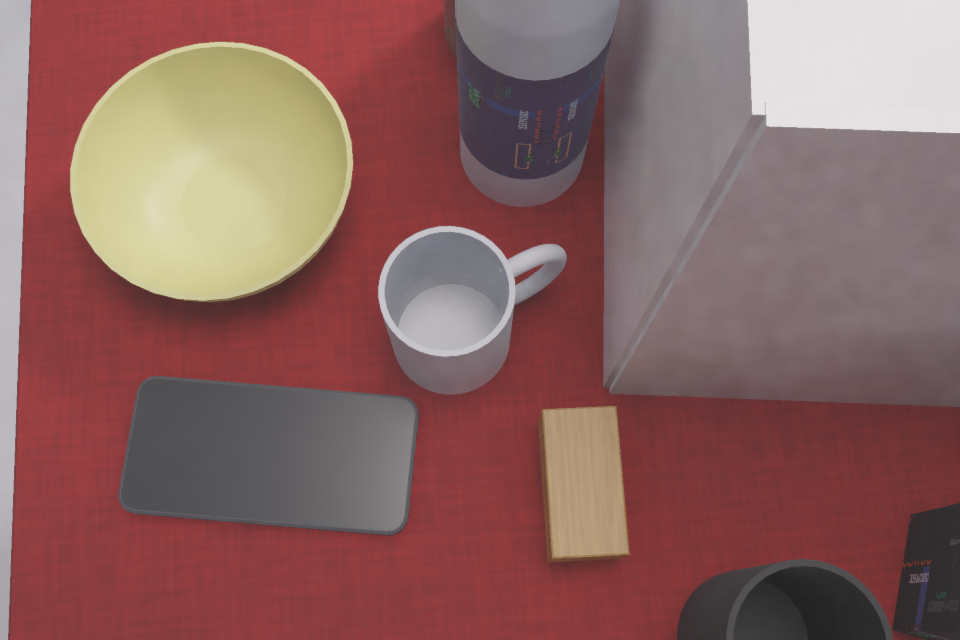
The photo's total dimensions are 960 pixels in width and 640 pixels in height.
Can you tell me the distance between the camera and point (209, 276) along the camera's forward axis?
586mm

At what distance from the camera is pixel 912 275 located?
0.370 metres

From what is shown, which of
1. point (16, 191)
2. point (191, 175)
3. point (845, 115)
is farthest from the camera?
point (16, 191)

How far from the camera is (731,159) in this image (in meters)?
0.292

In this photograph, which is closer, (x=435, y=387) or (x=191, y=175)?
(x=435, y=387)

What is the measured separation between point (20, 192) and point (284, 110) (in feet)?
2.859

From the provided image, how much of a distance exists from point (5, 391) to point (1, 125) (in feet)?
1.202

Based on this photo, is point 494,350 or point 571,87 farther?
point 494,350

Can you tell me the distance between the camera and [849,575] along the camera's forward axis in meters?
0.443

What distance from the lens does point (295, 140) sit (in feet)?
2.000

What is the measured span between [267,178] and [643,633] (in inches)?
13.37

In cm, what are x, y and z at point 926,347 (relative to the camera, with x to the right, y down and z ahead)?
(20.3, 1.3, 46.2)

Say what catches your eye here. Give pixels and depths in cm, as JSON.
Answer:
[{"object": "bowl", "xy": [212, 172], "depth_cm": 61.4}, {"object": "phone", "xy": [270, 455], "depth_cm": 56.1}]

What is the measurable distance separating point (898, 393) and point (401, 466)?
274 millimetres

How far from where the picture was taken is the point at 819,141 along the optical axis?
272mm

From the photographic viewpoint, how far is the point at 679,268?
0.380m

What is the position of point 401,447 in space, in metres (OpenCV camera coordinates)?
(-0.043, 0.071, 0.563)

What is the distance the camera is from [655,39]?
436mm
